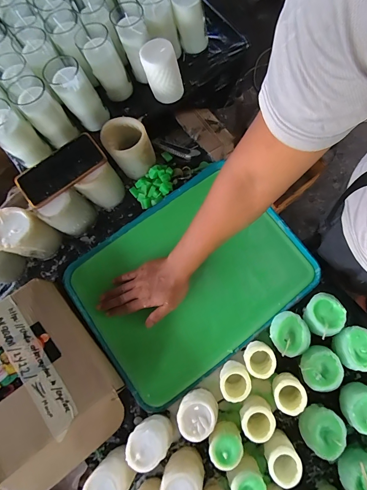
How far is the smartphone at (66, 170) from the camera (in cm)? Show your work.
Edge pixels: (24, 195), (98, 145)
True size across the view ≈ 16.8 cm
Size in the image = √((98 − 24)² + (195 − 145)²) = 89 px
Focal length ≈ 300 px
Distance from the camera = focal length × true size ÷ size in the image = 300 × 16.8 ÷ 89 = 56.6 cm
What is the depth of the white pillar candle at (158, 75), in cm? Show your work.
Edge pixels: (151, 39), (173, 103)
True size across the view ≈ 14.1 cm
Size in the image = √((173 − 151)² + (103 − 39)²) = 68 px
Distance from the camera = focal length × true size ÷ size in the image = 300 × 14.1 ÷ 68 = 62.2 cm
